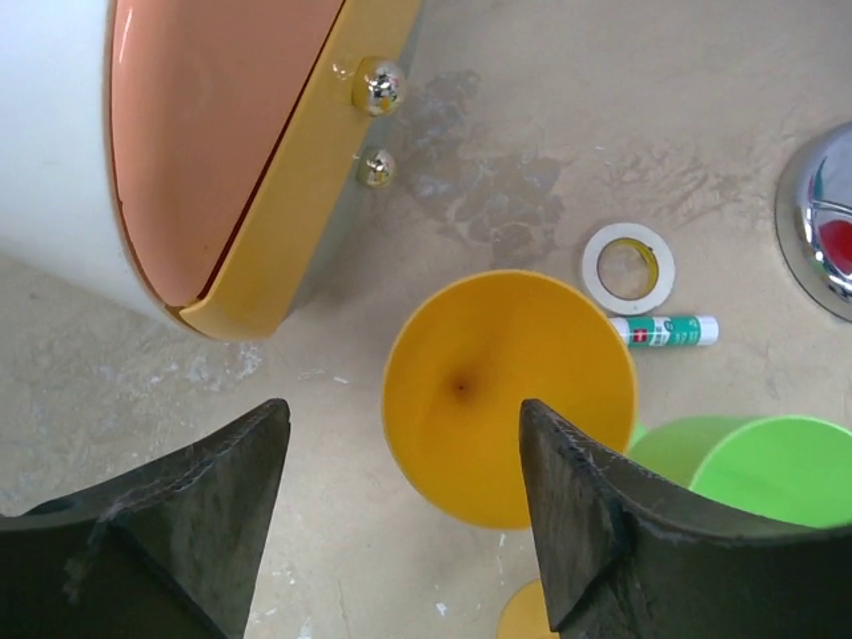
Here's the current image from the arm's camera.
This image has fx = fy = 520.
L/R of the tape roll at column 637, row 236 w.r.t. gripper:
right
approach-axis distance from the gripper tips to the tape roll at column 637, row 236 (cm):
18.9
